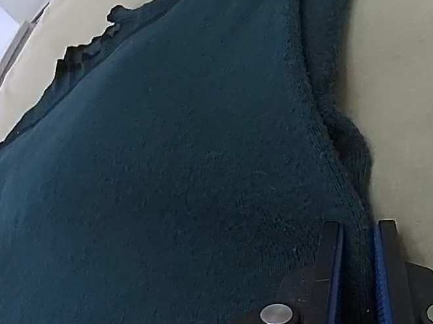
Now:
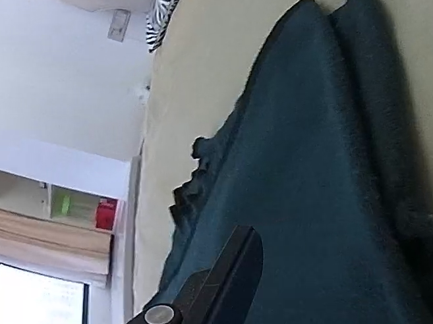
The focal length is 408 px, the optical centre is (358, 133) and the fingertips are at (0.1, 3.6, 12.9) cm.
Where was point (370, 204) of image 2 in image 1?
[300, 90]
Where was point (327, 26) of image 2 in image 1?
out of view
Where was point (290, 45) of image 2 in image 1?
out of view
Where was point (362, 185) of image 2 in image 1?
[296, 74]
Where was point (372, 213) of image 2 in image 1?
[299, 97]
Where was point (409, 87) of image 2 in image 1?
[352, 18]
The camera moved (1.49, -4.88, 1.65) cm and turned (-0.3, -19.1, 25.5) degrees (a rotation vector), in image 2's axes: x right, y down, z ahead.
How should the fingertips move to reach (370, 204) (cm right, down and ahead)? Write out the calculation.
Match in image 1: (300, 90)
Lens distortion: small
With the camera's turn undone = (300, 90) rotated by (0.3, 19.1, -25.5) degrees = (419, 87)
Parallax in y = 87 − 204 = -117 px
Pixels from centre = 87 − 133 = -46 px
Depth = (focal length × move down − pixels from centre × move ahead) ÷ parallax = (408 × (-4.88) − (-46) × 1.65) ÷ (-117) = (-1991.04 − (-75.9)) ÷ (-117) = -1915.14 ÷ (-117) = 16.4 cm
Right of the camera = (x − centre x) × depth ÷ focal length = (370 − 358) × 16.4 ÷ 408 = 0.5 cm
Down from the camera = (y − centre y) × depth ÷ focal length = (204 − 133) × 16.4 ÷ 408 = 2.9 cm
From the fingertips = (right, down, depth) − fingertips = (0.5, 2.9, 16.4) − (0.1, 3.6, 12.9) = (0.4, -0.7, 3.5) cm
Is that point where the fingertips would close? no
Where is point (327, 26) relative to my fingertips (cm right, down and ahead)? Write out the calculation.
Match in image 1: out of view, so can't triangulate
Depth by eye ≈ 22.9 cm
Right of the camera ≈ -1.8 cm
Down from the camera ≈ -6.2 cm
From the fingertips = (right, down, depth) − fingertips = (-1.8, -6.2, 22.9) − (0.1, 3.6, 12.9) = (-1.9, -9.8, 10.0) cm
Is that point where the fingertips would close? no
